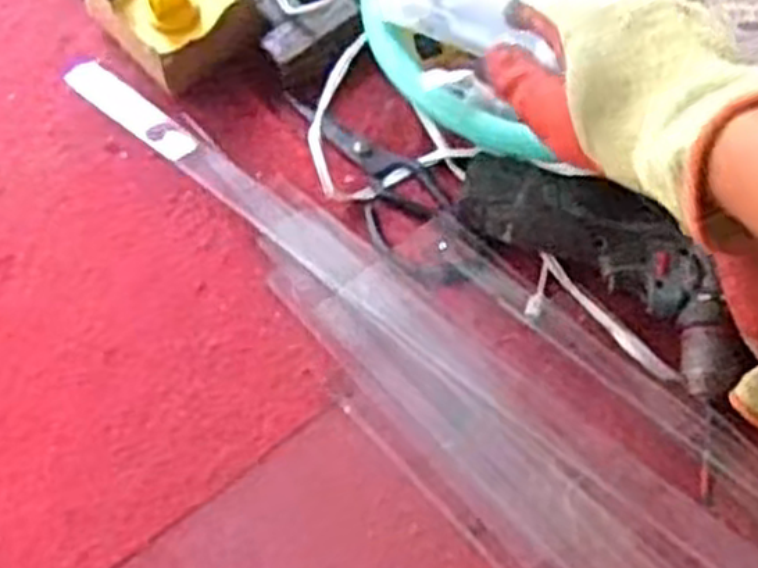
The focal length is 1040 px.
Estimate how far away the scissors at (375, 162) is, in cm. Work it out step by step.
Edge pixels: (333, 119), (432, 286)
Real span across the view ≈ 14.0 cm
Span in the image = sqrt((432 - 333)^2 + (286 - 119)^2) = 194 px
Depth = focal length * real span / span in the image = 1040 * 14.0 / 194 = 75.1 cm
